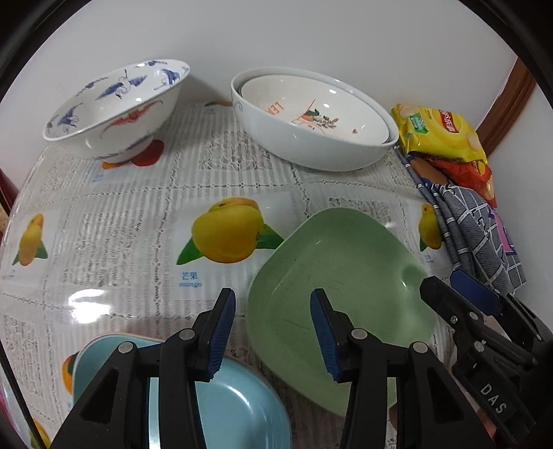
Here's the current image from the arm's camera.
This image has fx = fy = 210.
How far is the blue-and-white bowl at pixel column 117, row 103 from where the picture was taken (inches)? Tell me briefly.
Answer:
About 7.4 inches.
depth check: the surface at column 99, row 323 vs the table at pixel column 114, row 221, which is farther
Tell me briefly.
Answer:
It's the table at pixel column 114, row 221.
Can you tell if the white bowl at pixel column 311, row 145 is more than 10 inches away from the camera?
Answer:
No
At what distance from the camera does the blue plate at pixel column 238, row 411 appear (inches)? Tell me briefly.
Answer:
3.9 inches or so.
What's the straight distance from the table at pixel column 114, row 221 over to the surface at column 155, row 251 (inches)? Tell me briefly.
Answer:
It's about 2.4 inches.
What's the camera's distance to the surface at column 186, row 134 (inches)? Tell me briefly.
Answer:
Roughly 8.8 inches.
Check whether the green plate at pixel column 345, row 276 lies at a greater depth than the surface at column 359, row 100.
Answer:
No
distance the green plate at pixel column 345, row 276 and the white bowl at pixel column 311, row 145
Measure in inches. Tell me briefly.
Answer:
Estimated: 4.5 inches.
